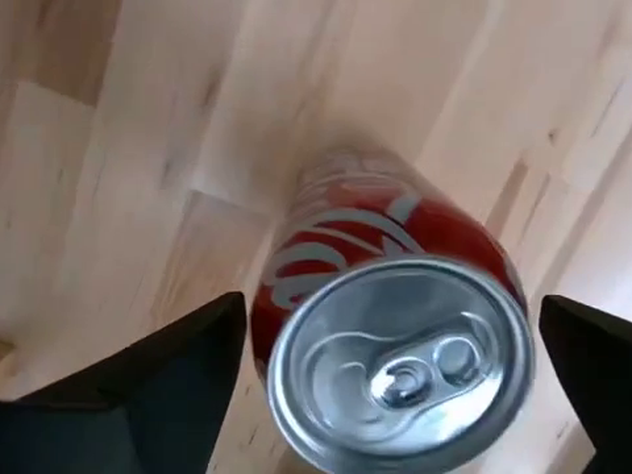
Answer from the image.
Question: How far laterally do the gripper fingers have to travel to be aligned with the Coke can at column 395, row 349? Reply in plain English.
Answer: With respect to the gripper tips, the lateral displacement of the Coke can is 4 mm to the left.

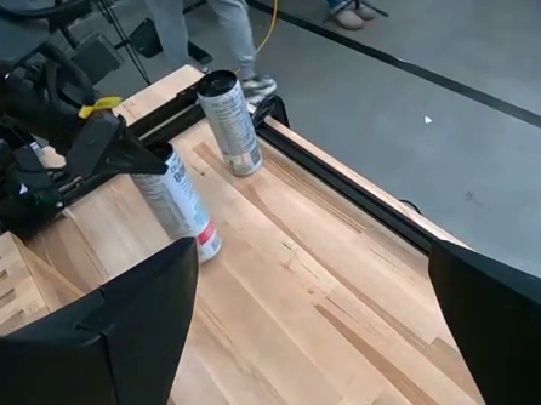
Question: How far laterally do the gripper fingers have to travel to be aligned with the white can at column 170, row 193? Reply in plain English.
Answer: With respect to the gripper tips, the lateral displacement of the white can at column 170, row 193 is 139 mm to the left.

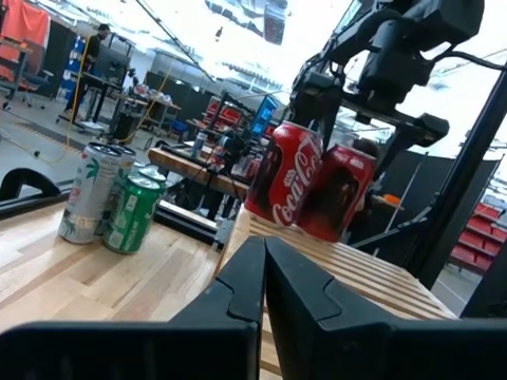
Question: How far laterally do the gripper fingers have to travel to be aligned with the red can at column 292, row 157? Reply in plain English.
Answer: With respect to the gripper tips, the lateral displacement of the red can at column 292, row 157 is 59 mm to the right.

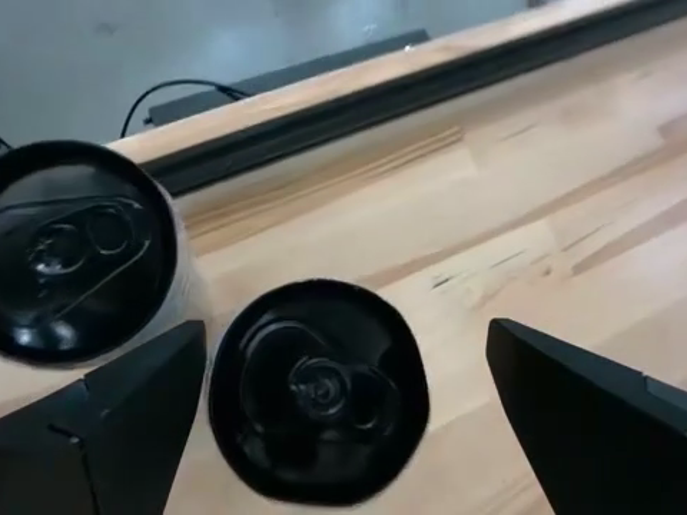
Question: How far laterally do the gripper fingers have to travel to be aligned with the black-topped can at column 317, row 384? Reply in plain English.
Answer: With respect to the gripper tips, the lateral displacement of the black-topped can at column 317, row 384 is 8 mm to the left.

